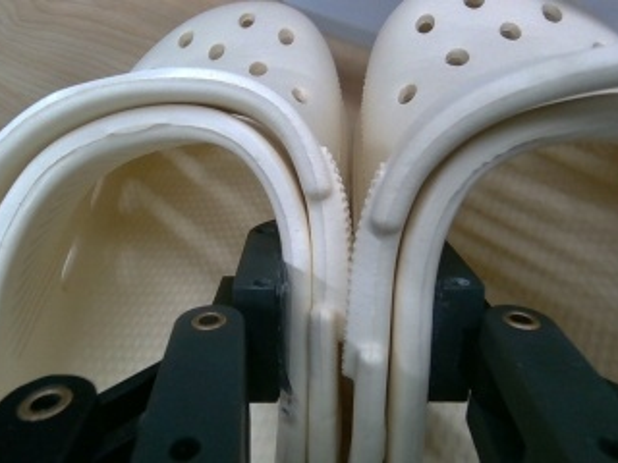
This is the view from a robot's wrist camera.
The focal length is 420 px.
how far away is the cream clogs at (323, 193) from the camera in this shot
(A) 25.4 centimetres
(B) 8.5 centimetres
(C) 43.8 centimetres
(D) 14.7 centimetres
(B)
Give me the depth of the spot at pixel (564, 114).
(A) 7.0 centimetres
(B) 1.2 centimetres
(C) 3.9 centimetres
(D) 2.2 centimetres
(A)
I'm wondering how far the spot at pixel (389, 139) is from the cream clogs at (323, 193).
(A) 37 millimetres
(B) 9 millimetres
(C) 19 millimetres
(A)
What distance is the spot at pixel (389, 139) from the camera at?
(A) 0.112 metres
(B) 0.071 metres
(A)
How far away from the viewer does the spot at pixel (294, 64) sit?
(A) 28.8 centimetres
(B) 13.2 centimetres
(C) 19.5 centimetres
(B)
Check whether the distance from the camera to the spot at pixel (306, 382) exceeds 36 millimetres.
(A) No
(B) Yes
(B)
